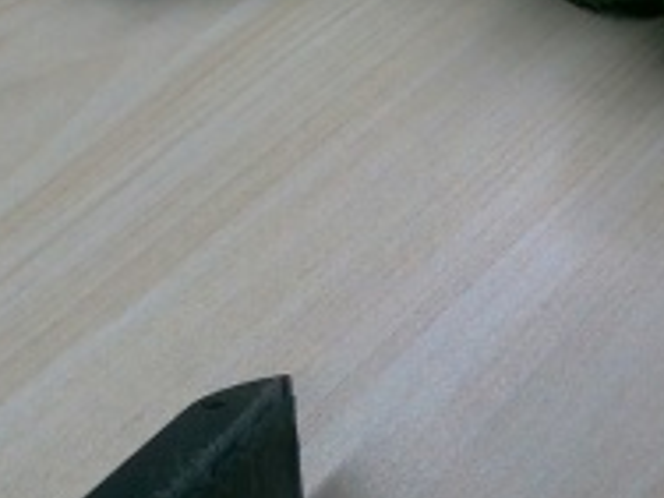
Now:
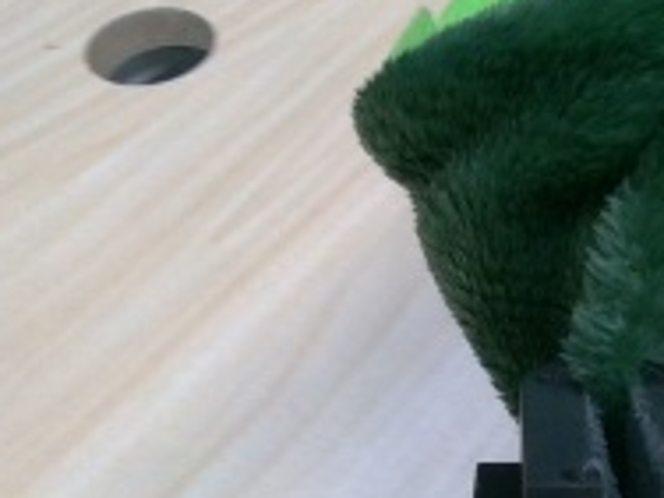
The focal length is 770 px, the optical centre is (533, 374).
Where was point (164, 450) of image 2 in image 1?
out of view
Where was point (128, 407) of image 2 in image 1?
out of view
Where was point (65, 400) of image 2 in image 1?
out of view
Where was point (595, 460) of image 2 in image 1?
on the gripper
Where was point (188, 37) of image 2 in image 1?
out of view
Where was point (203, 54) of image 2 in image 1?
out of view
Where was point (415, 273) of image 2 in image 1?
out of view
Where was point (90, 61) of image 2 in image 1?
out of view
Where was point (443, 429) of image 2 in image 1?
out of view
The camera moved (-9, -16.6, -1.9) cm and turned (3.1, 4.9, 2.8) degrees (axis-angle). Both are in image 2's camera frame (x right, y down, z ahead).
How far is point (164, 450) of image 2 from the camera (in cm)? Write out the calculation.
Same point in image 1: out of view, so can't triangulate
Depth by eye ≈ 21.4 cm
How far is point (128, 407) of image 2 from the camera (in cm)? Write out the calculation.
Same point in image 1: out of view, so can't triangulate
Depth by eye ≈ 22.1 cm
